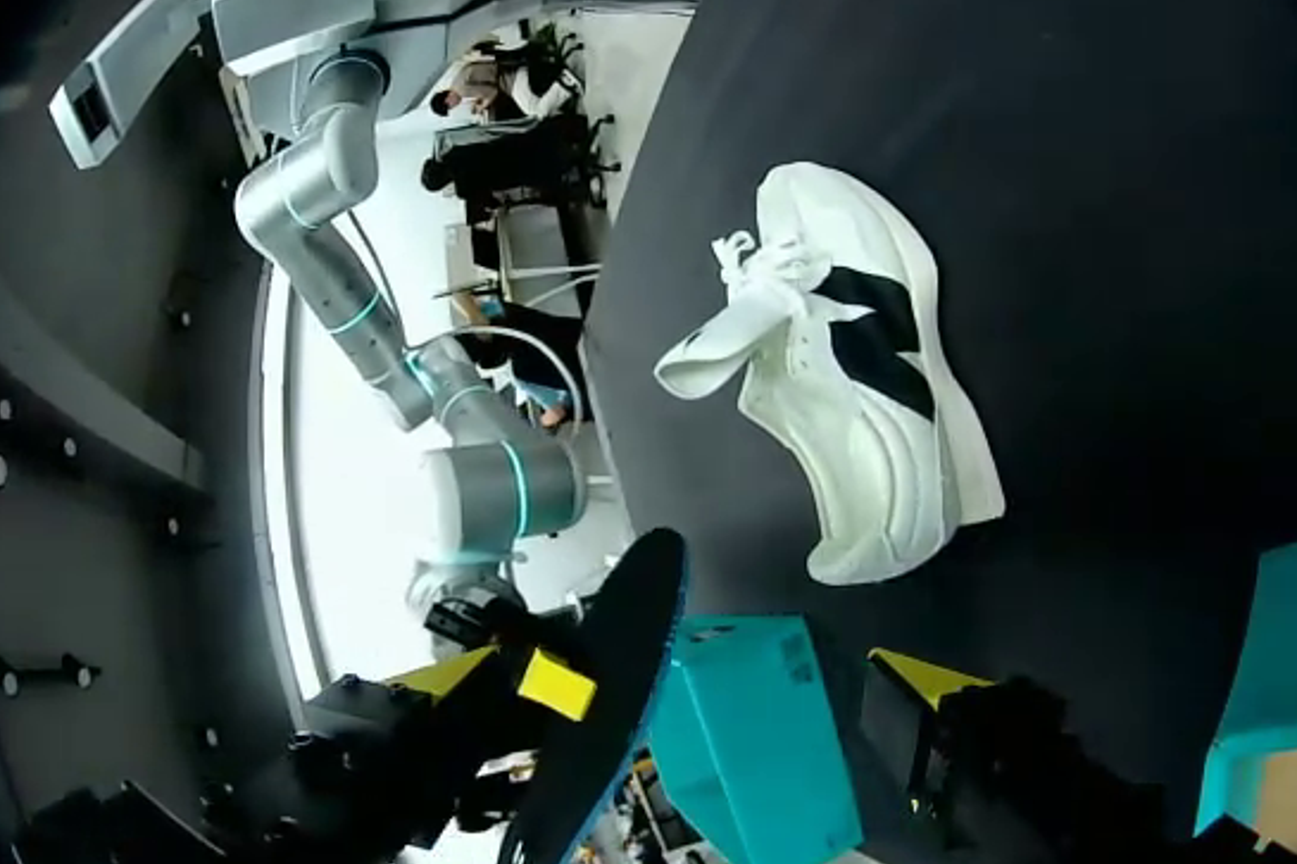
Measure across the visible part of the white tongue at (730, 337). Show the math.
True size ~ 8.3 cm
Edge pixels: (667, 391), (778, 298)
Size in the image = sqrt((778 - 667)**2 + (391 - 298)**2) = 145 px
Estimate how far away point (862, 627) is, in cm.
41.1
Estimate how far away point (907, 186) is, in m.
0.27
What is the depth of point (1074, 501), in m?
0.21
